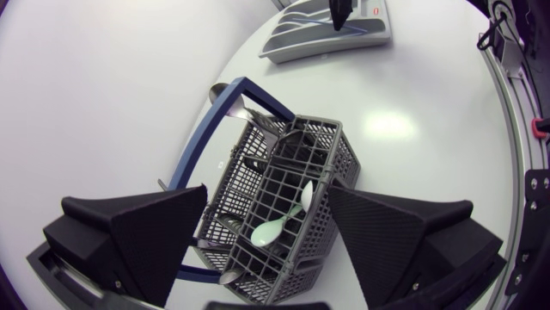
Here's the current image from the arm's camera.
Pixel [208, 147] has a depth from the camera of 561 mm.
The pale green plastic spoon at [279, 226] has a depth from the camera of 171 mm.
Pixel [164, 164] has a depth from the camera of 634 mm.
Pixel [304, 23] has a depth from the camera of 562 mm.
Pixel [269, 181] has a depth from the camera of 214 mm.
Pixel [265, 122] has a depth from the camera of 204 mm.
